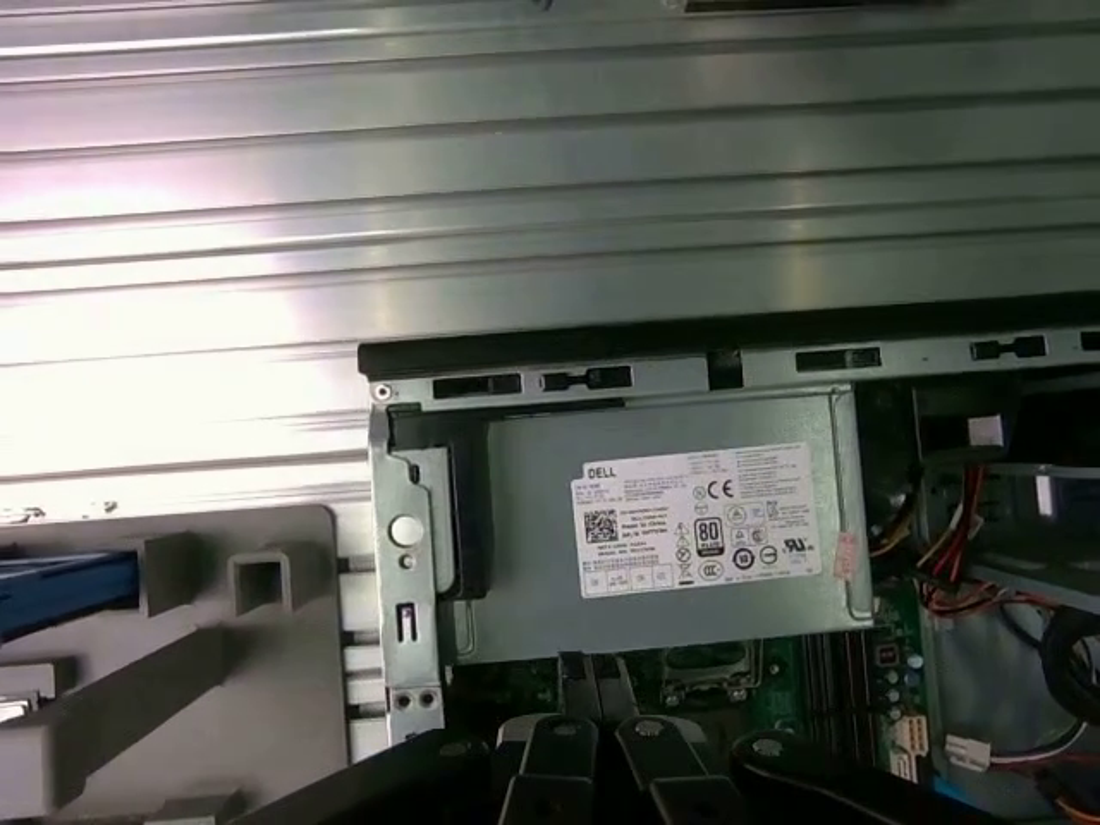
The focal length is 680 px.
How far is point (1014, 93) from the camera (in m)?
0.391
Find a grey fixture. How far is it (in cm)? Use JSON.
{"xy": [260, 586], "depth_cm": 34.2}
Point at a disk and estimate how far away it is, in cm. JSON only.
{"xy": [61, 586], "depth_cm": 27.9}
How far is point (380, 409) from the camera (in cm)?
20.6
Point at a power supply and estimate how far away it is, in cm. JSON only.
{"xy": [688, 518], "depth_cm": 21.6}
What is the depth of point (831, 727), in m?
0.349
